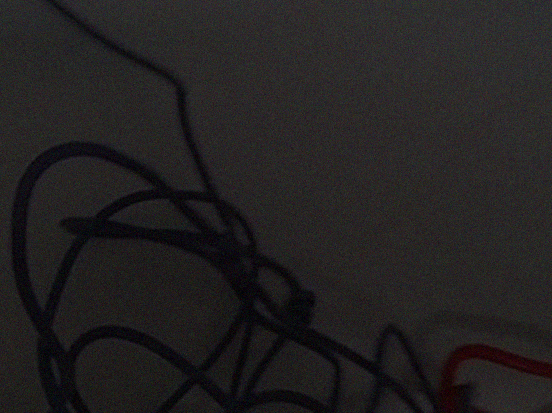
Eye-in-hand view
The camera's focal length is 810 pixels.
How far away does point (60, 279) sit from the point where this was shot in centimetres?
about 15.0 centimetres
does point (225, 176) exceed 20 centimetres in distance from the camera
no
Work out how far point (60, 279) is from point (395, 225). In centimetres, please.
about 6.8 centimetres
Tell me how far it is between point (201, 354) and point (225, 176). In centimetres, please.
about 3.5 centimetres
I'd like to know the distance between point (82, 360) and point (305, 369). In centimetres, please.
about 4.4 centimetres
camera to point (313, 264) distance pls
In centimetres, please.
about 16.2 centimetres
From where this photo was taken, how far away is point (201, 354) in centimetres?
about 15.5 centimetres
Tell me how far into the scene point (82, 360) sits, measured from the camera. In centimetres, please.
about 15.0 centimetres
